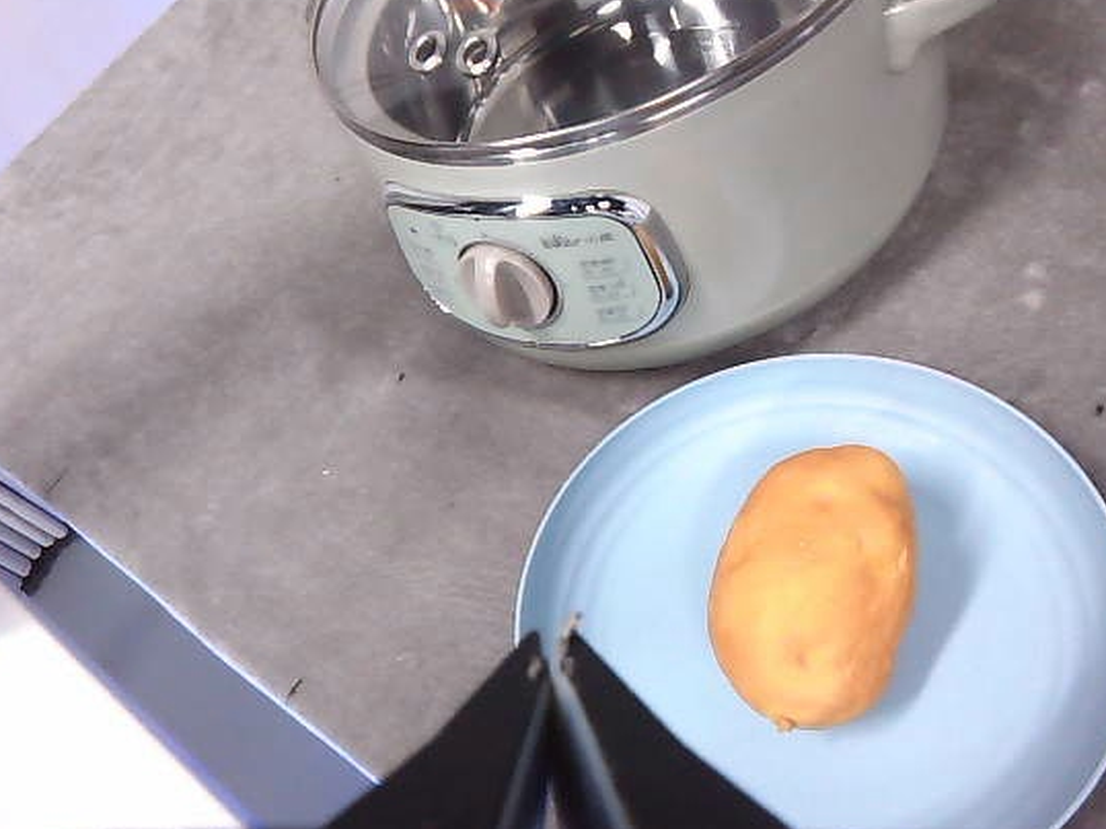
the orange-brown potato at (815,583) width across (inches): 2.5
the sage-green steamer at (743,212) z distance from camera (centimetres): 32.5
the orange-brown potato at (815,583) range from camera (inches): 10.9
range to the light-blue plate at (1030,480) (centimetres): 31.6
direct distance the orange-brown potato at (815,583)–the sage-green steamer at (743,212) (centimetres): 13.4
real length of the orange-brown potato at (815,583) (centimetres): 9.0
